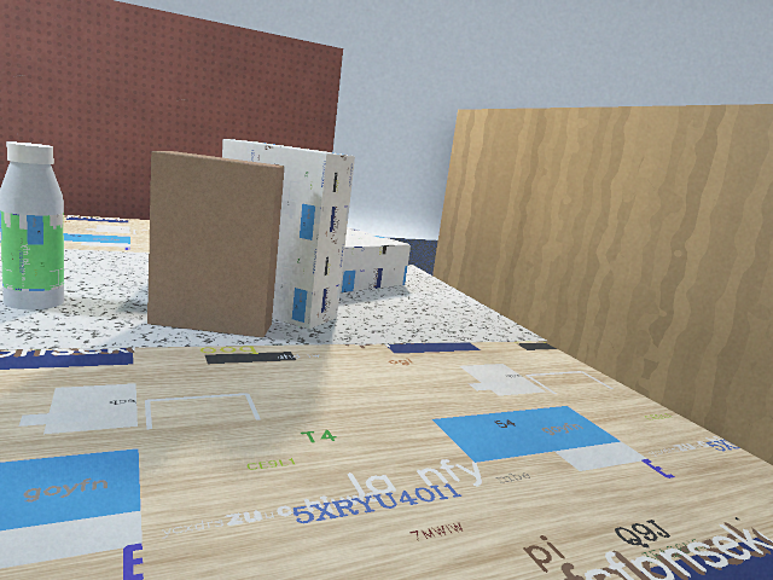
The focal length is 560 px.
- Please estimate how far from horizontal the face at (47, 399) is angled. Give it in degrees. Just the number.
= 0
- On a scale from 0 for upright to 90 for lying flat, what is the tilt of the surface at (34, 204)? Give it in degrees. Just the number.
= 1
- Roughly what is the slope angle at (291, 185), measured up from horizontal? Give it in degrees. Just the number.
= 90
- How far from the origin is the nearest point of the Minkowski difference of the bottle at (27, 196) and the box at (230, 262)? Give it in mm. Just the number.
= 79
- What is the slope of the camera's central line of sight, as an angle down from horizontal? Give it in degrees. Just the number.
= 14
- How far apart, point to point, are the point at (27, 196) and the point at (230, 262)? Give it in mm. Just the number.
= 157
